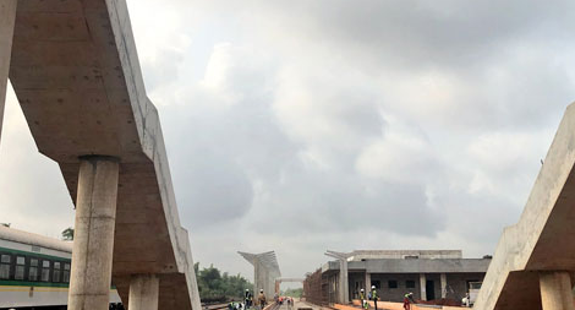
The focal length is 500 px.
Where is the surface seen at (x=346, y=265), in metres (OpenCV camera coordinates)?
(7.04, 13.04, 58.87)

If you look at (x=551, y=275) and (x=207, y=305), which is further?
(x=207, y=305)

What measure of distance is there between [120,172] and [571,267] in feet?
42.1

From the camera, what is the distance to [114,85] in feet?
31.6

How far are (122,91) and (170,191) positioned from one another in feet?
17.1

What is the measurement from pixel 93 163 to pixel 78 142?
74 cm

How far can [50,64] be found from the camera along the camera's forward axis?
9053mm

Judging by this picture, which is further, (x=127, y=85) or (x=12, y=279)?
(x=12, y=279)

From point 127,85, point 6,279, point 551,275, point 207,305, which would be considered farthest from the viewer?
point 207,305

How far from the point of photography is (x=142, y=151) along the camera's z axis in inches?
451

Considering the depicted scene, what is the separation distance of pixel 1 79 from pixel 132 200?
7.24m

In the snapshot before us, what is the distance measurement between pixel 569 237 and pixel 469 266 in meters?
45.3

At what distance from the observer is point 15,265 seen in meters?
21.5

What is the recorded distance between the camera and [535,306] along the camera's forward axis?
1670cm

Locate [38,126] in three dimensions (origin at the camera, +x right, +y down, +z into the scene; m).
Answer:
(-5.23, -0.59, 10.65)

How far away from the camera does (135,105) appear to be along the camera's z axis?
10458 millimetres

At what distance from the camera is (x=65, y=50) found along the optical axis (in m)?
8.81

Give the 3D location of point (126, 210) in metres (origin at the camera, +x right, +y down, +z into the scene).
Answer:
(-4.29, 1.47, 13.43)

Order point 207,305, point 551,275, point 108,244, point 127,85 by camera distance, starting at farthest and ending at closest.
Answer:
point 207,305 → point 551,275 → point 108,244 → point 127,85

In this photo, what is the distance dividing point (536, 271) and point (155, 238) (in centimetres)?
1127

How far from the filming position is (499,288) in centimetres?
1603

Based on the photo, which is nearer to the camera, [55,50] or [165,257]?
[55,50]

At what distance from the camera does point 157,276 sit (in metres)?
15.8
